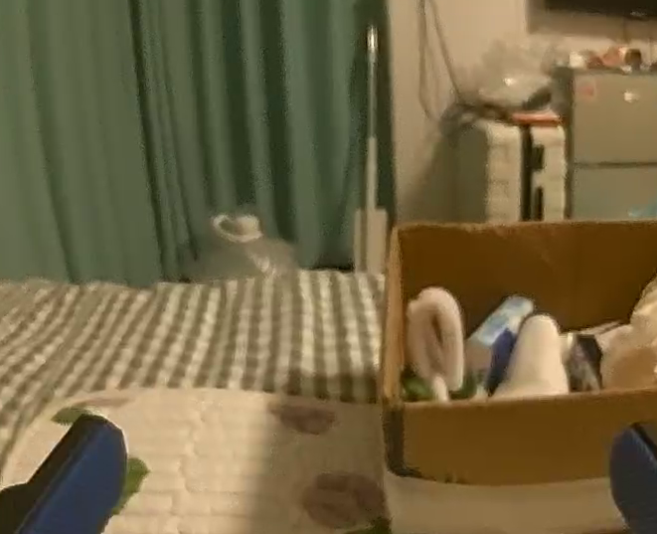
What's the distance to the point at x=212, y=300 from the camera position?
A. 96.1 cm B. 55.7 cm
B

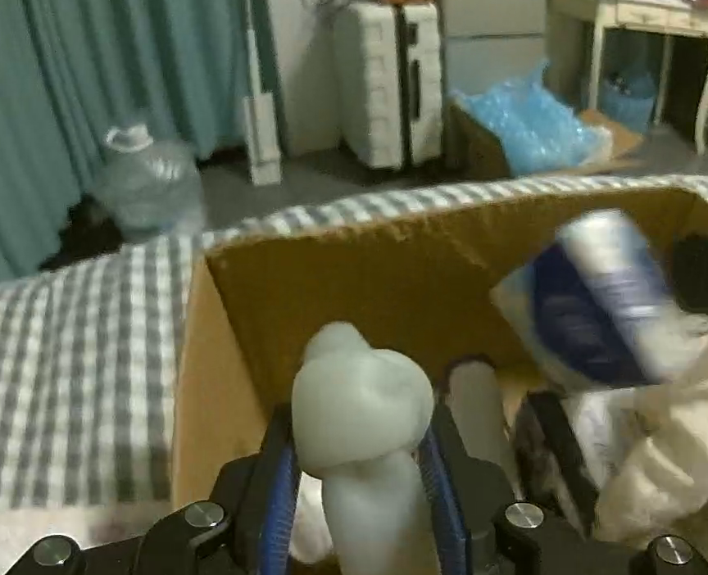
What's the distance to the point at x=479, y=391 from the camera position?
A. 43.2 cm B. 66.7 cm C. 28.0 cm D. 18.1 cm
D

